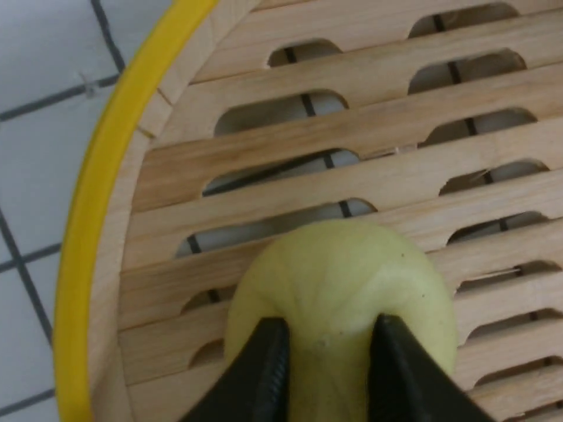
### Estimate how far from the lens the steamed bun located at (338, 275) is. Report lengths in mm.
109 mm.

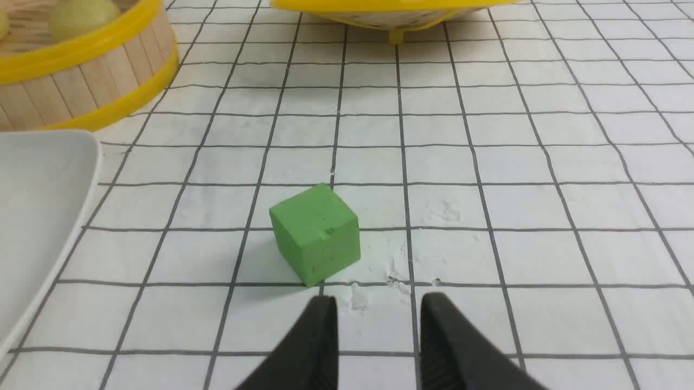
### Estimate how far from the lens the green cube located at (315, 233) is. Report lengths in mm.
240 mm.

